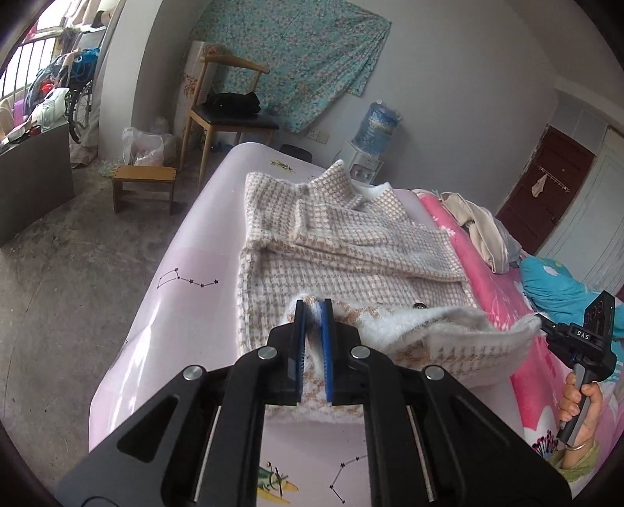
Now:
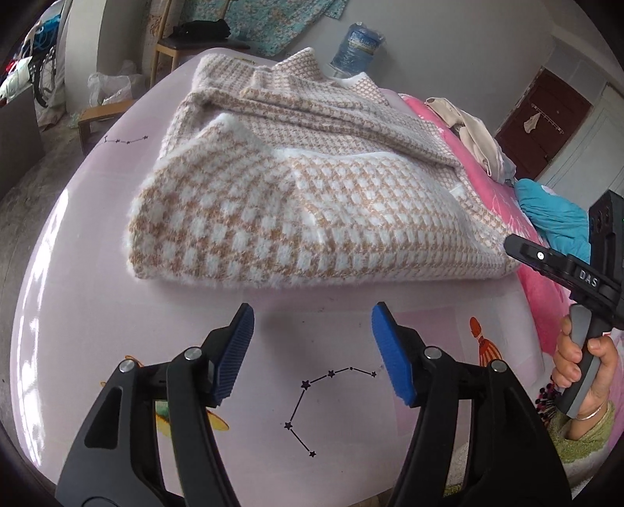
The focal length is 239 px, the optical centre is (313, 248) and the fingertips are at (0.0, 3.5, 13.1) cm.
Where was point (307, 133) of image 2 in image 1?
[344, 278]
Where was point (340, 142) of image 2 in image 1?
[369, 284]
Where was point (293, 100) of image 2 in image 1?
[334, 247]
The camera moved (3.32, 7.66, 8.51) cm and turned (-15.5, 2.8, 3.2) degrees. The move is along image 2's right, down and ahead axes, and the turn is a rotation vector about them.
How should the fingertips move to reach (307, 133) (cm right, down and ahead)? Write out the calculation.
Same point in image 1: (344, 278)
Lens distortion: too large to triangulate
Depth by eye ~ 23.2 cm
Right of the camera ~ -0.6 cm
Down from the camera ~ -12.2 cm
Offset = (right, down, depth) - fingertips = (-0.6, -12.2, 23.2) - (0.0, 3.5, 13.1) = (-0.6, -15.7, 10.1) cm
Would closing now pinch that exact spot? no
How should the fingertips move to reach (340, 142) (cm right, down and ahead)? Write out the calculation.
Same point in image 1: (369, 284)
Lens distortion: too large to triangulate
Depth by eye ~ 24.5 cm
Right of the camera ~ 3.0 cm
Down from the camera ~ -11.8 cm
Offset = (right, down, depth) - fingertips = (3.0, -11.8, 24.5) - (0.0, 3.5, 13.1) = (3.0, -15.3, 11.4) cm
Would closing now pinch that exact spot? no
